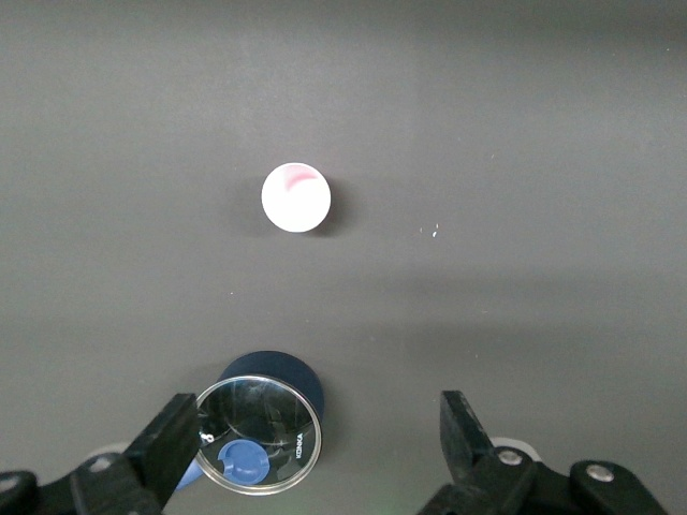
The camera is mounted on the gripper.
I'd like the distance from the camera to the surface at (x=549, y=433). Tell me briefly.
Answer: The surface at (x=549, y=433) is at a depth of 0.602 meters.
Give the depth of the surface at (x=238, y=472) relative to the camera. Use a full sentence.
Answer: The surface at (x=238, y=472) lies at roughly 0.484 meters from the camera.
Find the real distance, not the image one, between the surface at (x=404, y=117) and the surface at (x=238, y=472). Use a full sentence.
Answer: Measured point to point, the surface at (x=404, y=117) and the surface at (x=238, y=472) are 0.470 meters apart.
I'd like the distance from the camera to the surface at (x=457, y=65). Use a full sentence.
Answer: The photo places the surface at (x=457, y=65) at a depth of 0.498 meters.
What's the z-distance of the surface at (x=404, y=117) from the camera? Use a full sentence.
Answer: Judging by eye, the surface at (x=404, y=117) is 0.514 meters from the camera.
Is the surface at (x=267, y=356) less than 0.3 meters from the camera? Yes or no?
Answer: No
